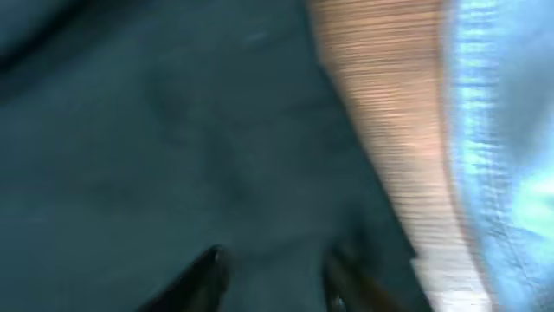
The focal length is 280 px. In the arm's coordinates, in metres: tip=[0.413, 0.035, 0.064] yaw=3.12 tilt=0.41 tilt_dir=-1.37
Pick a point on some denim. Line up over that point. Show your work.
Denim: at (493, 130)
Going straight down, the gripper lands at: (286, 210)
Error right in the picture ≈ 0.110 m
Error up in the picture ≈ 0.047 m
Picture right, in the arm's axes = (cos(yaw), sin(yaw)) = (cos(3.12), sin(3.12)) = (-1.000, 0.022)
Picture up, in the arm's axes = (-sin(yaw), cos(yaw)) = (-0.022, -1.000)
Move = error right * picture right + error up * picture up = 0.110 * (-1.000, 0.022) + 0.047 * (-0.022, -1.000) = (-0.111, -0.045) m
New position = tip + move = (0.413, 0.035) + (-0.111, -0.045) = (0.302, -0.010) m
Distance to move = sqrt((-0.111)^2 + (-0.045)^2) = 0.120 m
Lined up before the move (within 0.02 m)? 0.120 >= 0.02, so no
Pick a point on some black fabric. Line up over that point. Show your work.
Black fabric: at (173, 130)
Going straight down, the gripper lands at: (286, 210)
Error right in the picture ≈ -0.071 m
Error up in the picture ≈ 0.047 m
Picture right, in the arm's axes = (cos(yaw), sin(yaw)) = (cos(3.12), sin(3.12)) = (-1.000, 0.022)
Picture up, in the arm's axes = (-sin(yaw), cos(yaw)) = (-0.022, -1.000)
Move = error right * picture right + error up * picture up = -0.071 * (-1.000, 0.022) + 0.047 * (-0.022, -1.000) = (0.070, -0.049) m
New position = tip + move = (0.413, 0.035) + (0.070, -0.049) = (0.483, -0.014) m
Distance to move = sqrt(0.070^2 + (-0.049)^2) = 0.085 m
Lined up before the move (within 0.02 m)? 0.085 >= 0.02, so no
